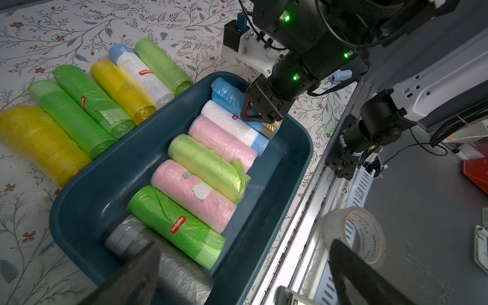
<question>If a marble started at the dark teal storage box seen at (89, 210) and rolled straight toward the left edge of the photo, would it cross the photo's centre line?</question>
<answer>No</answer>
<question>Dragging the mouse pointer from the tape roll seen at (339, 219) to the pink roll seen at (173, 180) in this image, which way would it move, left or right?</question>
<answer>Left</answer>
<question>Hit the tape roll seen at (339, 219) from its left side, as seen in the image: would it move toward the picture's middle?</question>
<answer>No</answer>
